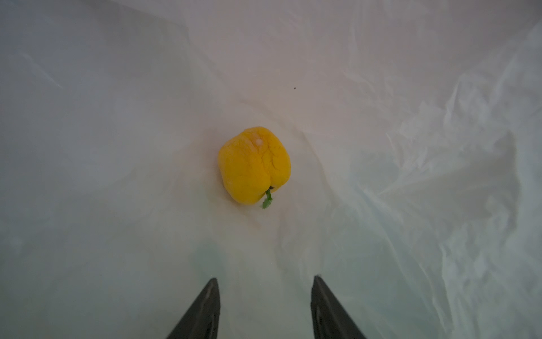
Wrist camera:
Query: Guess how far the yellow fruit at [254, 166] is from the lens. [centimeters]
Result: 16.1
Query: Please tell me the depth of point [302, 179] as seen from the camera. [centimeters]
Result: 25.1
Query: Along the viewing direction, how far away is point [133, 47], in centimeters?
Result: 20.5
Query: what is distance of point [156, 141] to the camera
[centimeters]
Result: 17.3
